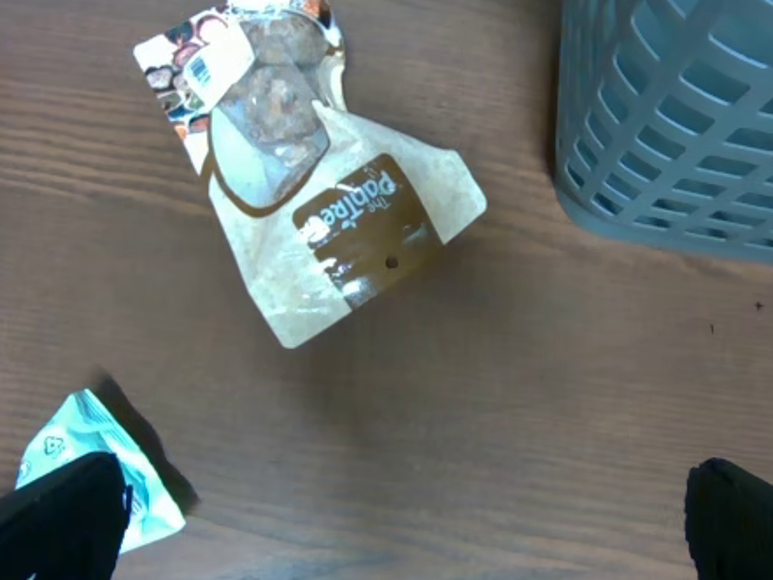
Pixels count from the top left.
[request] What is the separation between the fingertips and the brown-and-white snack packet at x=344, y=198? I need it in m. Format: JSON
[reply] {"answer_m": 0.247}
